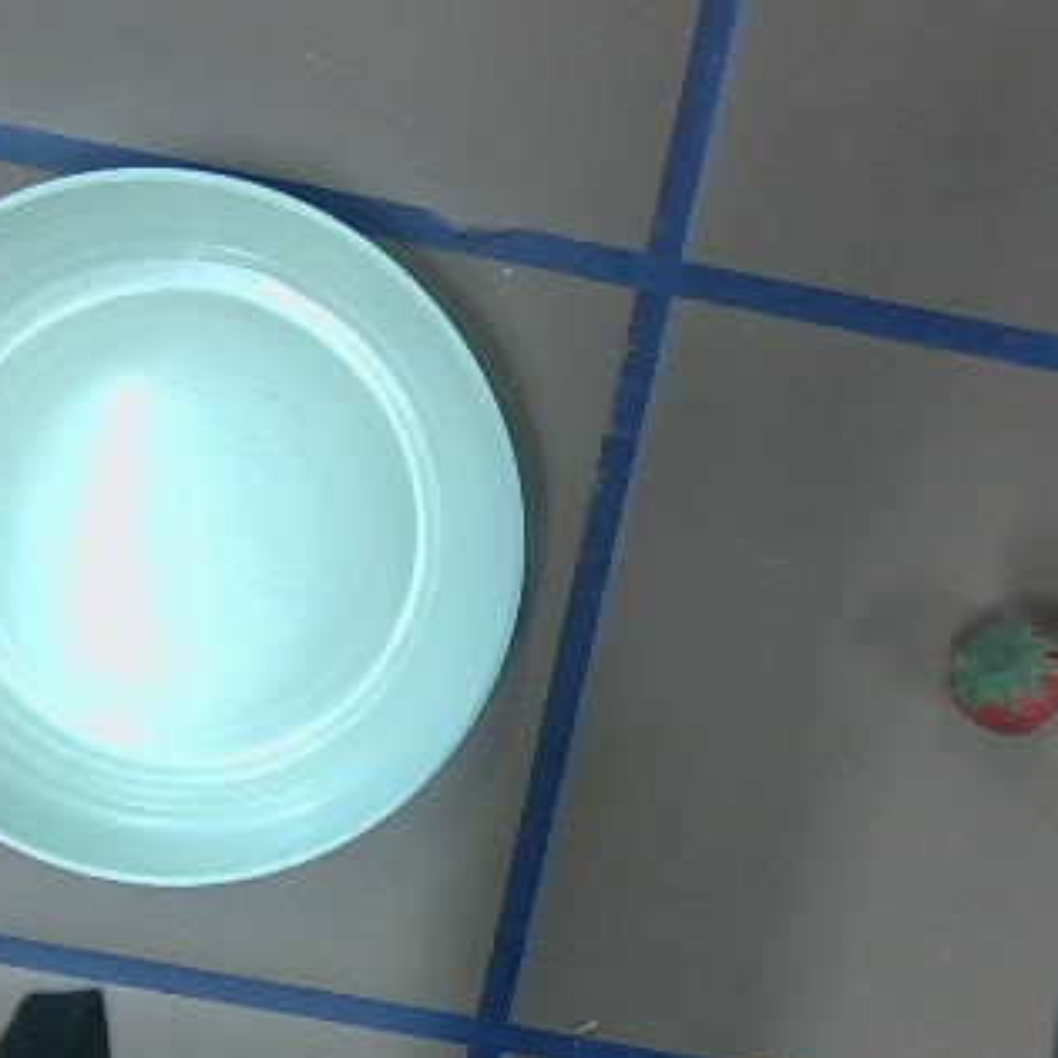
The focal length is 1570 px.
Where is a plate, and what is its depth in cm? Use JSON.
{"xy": [159, 492], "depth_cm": 44.1}
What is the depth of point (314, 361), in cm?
43.3
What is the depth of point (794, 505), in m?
0.45
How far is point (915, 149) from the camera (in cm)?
42.6
